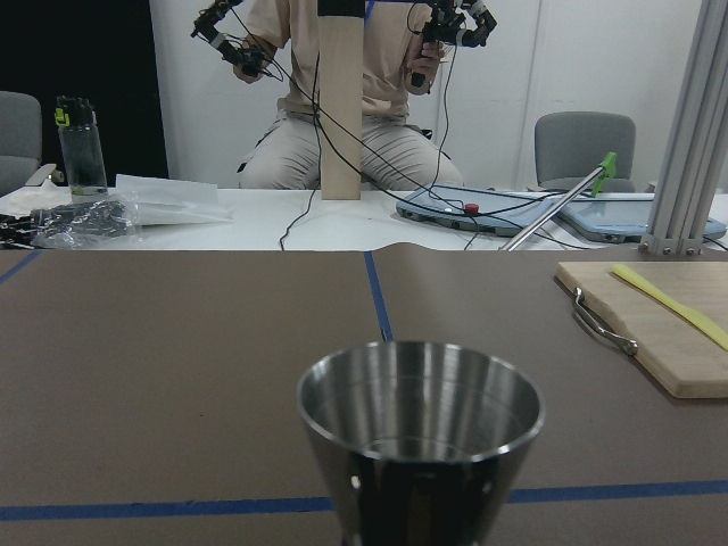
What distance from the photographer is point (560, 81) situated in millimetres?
2518

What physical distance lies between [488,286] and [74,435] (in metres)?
0.418

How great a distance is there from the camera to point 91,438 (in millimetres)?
349

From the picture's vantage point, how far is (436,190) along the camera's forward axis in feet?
4.066

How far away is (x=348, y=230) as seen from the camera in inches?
42.05

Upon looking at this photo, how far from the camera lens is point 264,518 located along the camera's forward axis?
295mm

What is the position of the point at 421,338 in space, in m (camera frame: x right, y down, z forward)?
(0.052, 0.057, 0.480)

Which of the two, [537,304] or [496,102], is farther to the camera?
[496,102]

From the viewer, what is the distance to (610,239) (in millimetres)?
1028

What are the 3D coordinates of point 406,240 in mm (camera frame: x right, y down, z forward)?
(81, -68, 1022)

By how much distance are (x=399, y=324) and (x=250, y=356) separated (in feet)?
0.468

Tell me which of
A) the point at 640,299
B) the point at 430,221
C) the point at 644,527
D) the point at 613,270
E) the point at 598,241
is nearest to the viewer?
the point at 644,527

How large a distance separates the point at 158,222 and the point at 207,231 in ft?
0.314

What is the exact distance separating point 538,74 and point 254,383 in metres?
2.495

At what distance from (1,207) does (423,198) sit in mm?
874

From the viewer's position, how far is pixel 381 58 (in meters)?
1.627

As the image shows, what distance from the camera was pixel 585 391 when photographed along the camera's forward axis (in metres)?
0.413

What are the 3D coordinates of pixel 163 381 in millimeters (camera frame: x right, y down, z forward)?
(-155, 82, 408)

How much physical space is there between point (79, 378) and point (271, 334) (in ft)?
0.509

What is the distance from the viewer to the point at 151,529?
11.26 inches

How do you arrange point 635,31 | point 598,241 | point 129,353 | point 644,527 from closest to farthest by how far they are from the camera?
point 644,527 < point 129,353 < point 598,241 < point 635,31

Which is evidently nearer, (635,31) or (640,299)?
(640,299)

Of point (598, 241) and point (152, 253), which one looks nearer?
point (152, 253)
